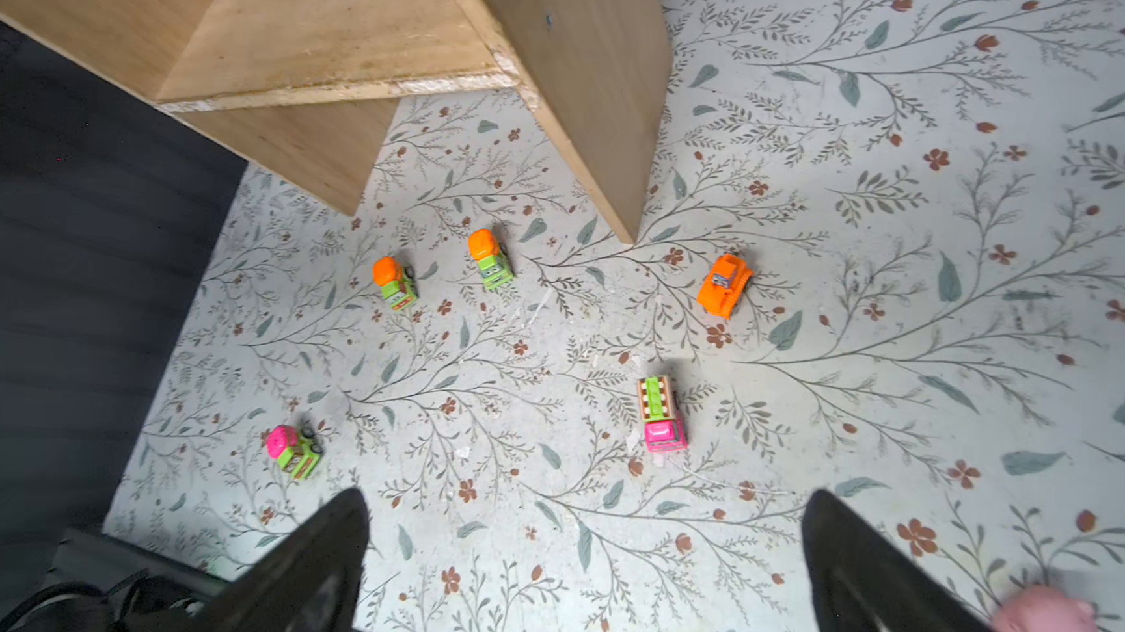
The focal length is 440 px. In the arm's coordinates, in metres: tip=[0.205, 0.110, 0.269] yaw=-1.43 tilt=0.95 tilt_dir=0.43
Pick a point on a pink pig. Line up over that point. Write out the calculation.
Pink pig: pixel (1044, 621)
Where the gripper would land: (715, 484)
Gap right in the image ≈ 0.156 m
Gap up in the image ≈ -0.058 m
Image right, in the arm's axes = (cos(yaw), sin(yaw)) = (cos(-1.43), sin(-1.43)) = (0.140, -0.990)
Image up, in the arm's axes = (-sin(yaw), cos(yaw)) = (0.990, 0.140)
Move = gap right · image right + gap up · image up = 0.156 · (0.140, -0.990) + (-0.058) · (0.990, 0.140) = (-0.036, -0.163) m
Target = tip + move = (0.205, 0.110) + (-0.036, -0.163) = (0.169, -0.053) m
Length of the move = √((-0.036)² + (-0.163)²) = 0.167 m
Lined up before moving (within 0.02 m)? 0.167 ≥ 0.02, so no
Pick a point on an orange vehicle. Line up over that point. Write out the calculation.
Orange vehicle: pixel (727, 279)
Where the gripper would land: (715, 484)
Gap right in the image ≈ 0.029 m
Gap up in the image ≈ 0.132 m
Image right, in the arm's axes = (cos(yaw), sin(yaw)) = (cos(-1.43), sin(-1.43)) = (0.140, -0.990)
Image up, in the arm's axes = (-sin(yaw), cos(yaw)) = (0.990, 0.140)
Move = gap right · image right + gap up · image up = 0.029 · (0.140, -0.990) + 0.132 · (0.990, 0.140) = (0.135, -0.010) m
Target = tip + move = (0.205, 0.110) + (0.135, -0.010) = (0.340, 0.100) m
Length of the move = √(0.135² + (-0.010)²) = 0.135 m
Lined up before moving (within 0.02 m)? 0.135 ≥ 0.02, so no
